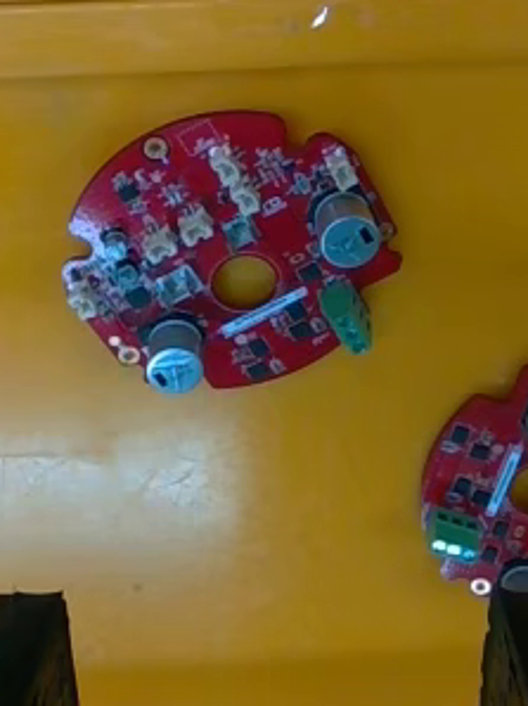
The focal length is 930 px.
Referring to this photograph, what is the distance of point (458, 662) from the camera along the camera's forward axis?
358 millimetres

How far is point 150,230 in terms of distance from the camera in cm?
25.6

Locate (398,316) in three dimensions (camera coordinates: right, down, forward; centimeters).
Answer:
(4.1, -1.2, 28.5)

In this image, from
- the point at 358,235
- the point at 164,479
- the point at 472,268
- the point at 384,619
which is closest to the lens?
the point at 358,235

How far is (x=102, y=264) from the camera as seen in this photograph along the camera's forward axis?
0.860ft

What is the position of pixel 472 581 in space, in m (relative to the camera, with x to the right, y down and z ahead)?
(0.070, 0.075, 0.330)

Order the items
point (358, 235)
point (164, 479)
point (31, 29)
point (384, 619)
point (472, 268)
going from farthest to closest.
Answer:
1. point (384, 619)
2. point (164, 479)
3. point (472, 268)
4. point (358, 235)
5. point (31, 29)

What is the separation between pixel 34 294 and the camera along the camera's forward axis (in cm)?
27.9

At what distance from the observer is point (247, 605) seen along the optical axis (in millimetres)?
343

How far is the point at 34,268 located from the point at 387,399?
4.57 inches

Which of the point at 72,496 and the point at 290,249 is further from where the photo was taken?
the point at 72,496

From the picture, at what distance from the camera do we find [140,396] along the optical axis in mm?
298

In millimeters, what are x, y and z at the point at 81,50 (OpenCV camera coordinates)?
(-37, -60, 180)

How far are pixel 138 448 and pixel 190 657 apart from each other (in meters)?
0.091

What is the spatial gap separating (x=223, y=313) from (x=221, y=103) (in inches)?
2.50

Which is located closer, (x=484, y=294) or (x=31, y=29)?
(x=31, y=29)

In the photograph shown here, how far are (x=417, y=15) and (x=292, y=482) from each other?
17.7cm

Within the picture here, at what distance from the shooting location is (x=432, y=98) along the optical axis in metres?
0.249

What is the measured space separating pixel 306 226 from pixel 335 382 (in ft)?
0.192

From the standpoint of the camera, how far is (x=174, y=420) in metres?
0.303

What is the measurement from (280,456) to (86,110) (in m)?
0.128

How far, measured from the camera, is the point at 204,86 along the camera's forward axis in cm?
24.6

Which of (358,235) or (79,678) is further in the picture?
(79,678)
